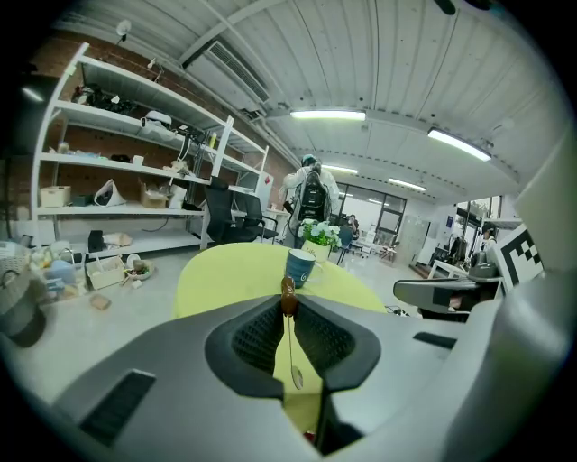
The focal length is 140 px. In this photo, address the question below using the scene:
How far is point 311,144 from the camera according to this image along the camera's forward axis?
12.682ft

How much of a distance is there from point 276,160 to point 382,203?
422.0 centimetres

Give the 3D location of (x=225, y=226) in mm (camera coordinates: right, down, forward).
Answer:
(-720, -37, 1532)

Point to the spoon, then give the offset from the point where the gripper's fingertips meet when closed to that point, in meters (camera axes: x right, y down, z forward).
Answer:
(290,346), offset (-0.001, 0.156, 0.089)

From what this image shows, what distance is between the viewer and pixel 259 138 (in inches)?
124.60

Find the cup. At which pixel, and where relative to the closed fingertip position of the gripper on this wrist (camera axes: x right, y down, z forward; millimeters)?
(301, 266), offset (30, 45, 241)

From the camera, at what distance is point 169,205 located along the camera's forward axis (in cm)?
140.4

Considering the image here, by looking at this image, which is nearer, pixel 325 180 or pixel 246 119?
pixel 325 180

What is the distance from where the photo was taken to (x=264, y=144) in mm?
3424

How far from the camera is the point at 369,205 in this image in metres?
4.771

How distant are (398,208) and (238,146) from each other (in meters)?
5.818

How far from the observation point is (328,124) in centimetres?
265.0

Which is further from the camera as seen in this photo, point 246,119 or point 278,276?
point 246,119

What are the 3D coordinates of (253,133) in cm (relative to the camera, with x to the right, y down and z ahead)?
(-82.1, -238.3, 293.7)

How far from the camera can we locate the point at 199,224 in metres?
2.315

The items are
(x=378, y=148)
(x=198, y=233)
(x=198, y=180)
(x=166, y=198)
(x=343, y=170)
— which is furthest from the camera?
(x=343, y=170)

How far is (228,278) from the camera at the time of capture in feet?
1.128

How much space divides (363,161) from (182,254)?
200.60 inches

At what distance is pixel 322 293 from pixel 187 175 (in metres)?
2.049
